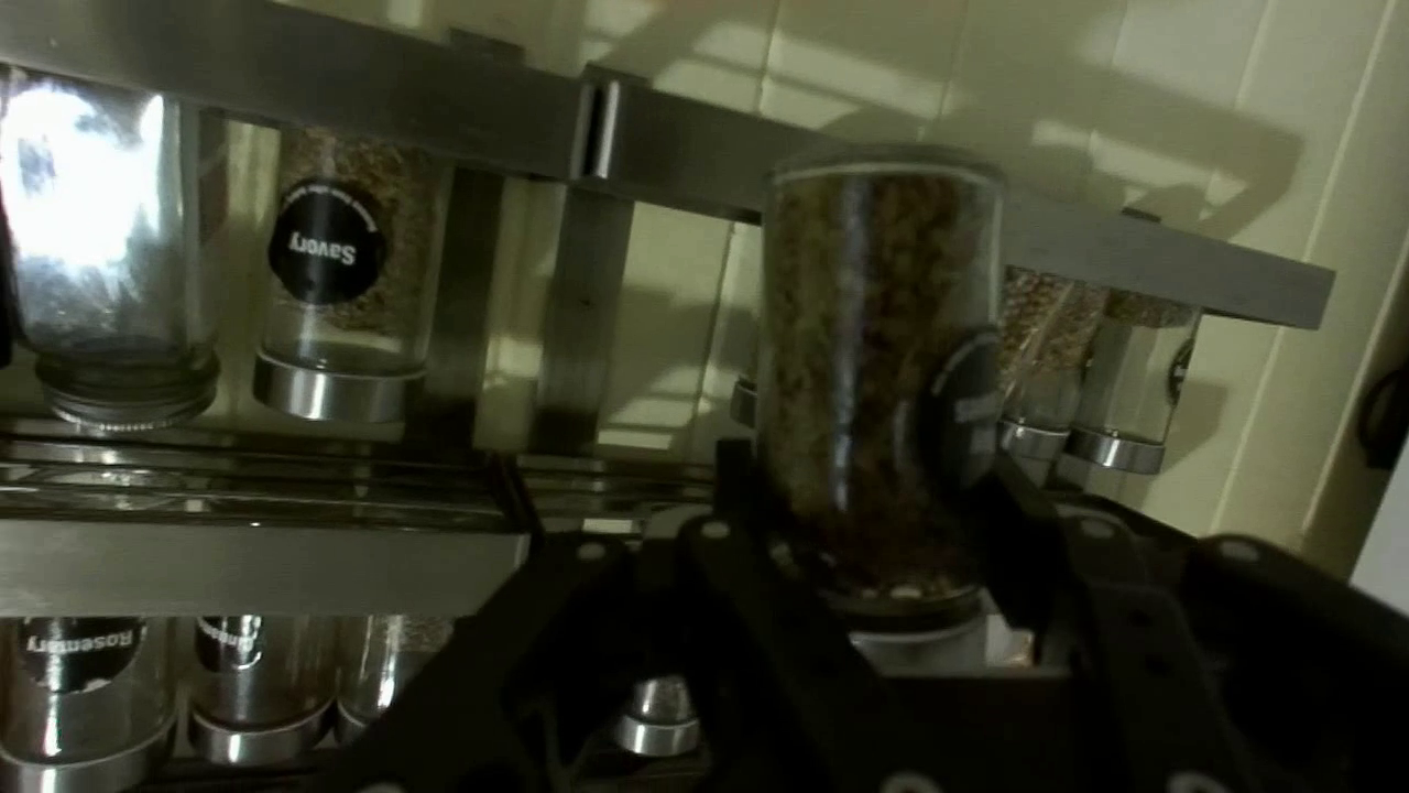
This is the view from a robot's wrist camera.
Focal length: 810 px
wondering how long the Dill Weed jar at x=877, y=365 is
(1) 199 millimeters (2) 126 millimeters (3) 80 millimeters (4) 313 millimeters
(3) 80 millimeters

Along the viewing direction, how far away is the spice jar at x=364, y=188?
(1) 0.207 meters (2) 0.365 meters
(1) 0.207 meters

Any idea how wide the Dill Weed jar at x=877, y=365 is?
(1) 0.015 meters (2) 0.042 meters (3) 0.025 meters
(2) 0.042 meters

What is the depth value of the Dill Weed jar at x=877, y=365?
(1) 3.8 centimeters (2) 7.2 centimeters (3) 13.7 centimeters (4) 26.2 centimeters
(3) 13.7 centimeters

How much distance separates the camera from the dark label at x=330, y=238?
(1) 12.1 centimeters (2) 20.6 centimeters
(2) 20.6 centimeters

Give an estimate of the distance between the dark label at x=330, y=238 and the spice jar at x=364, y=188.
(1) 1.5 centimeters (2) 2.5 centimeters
(1) 1.5 centimeters

